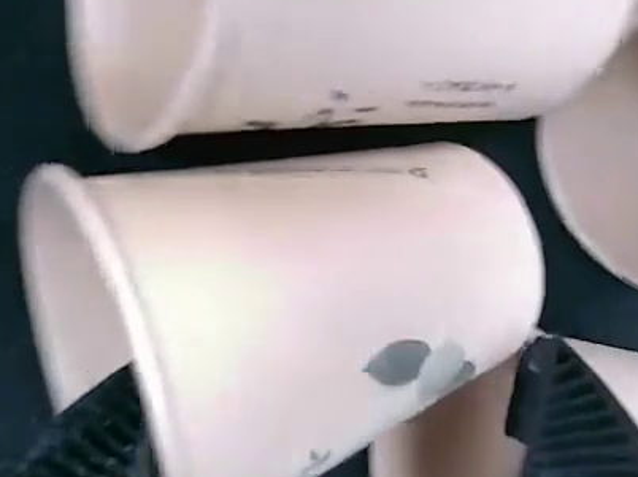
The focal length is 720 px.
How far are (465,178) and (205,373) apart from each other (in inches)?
2.62

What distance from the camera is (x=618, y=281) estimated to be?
232 millimetres

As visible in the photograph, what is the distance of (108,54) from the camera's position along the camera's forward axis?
0.437 feet

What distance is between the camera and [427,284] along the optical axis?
0.394 ft

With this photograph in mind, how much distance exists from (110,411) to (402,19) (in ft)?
0.23

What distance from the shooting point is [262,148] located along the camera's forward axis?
17.1cm

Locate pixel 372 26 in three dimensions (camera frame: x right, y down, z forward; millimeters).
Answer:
(7, -30, 103)

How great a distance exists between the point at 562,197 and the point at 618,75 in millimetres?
34

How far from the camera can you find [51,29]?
14.5 centimetres

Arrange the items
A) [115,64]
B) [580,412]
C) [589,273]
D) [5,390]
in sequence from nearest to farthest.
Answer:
[580,412]
[115,64]
[5,390]
[589,273]

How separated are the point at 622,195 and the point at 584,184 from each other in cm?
1.0

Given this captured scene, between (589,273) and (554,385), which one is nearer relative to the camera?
(554,385)

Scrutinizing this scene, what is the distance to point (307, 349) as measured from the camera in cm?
10.5

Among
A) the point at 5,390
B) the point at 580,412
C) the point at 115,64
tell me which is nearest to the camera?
the point at 580,412

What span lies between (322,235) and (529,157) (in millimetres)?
111

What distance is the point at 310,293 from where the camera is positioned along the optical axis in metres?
0.11

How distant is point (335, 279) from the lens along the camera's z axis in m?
0.11

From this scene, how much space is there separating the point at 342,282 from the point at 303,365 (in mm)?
14

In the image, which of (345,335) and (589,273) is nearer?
(345,335)

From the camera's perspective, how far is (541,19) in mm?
120

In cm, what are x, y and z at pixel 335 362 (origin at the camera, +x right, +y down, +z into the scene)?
(0.3, 1.9, 10.9)

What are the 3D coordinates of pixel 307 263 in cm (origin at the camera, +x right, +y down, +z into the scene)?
(-0.2, 0.4, 10.7)

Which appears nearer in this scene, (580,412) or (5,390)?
(580,412)
